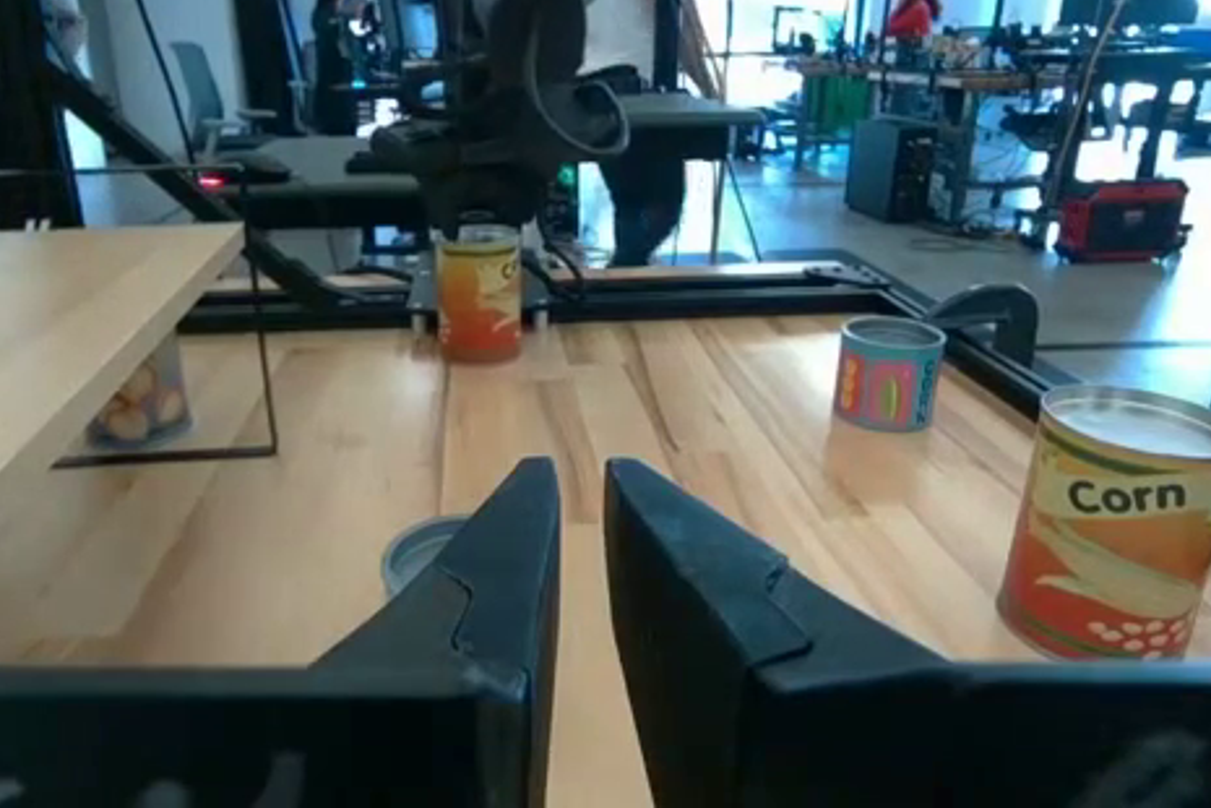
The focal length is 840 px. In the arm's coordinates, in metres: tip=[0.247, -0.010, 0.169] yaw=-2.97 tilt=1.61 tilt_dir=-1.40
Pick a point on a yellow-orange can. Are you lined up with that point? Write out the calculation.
Yellow-orange can: pixel (1121, 525)
Spot straight below the gripper: below the picture
Offset right in the picture: about 0.221 m
Offset up in the picture: about 0.183 m
Picture right, in the arm's axes = (cos(yaw), sin(yaw)) = (cos(-2.97), sin(-2.97)) = (-0.985, -0.171)
Picture up, in the arm's axes = (-sin(yaw), cos(yaw)) = (0.171, -0.985)
Move = offset right * picture right + offset up * picture up = 0.221 * (-0.985, -0.171) + 0.183 * (0.171, -0.985) = (-0.186, -0.218) m
Goal = tip + move = (0.247, -0.010) + (-0.186, -0.218) = (0.061, -0.228) m
Length of the move = sqrt((-0.186)^2 + (-0.218)^2) = 0.287 m
Lined up (within 0.02 m)? 0.287 >= 0.02, so no
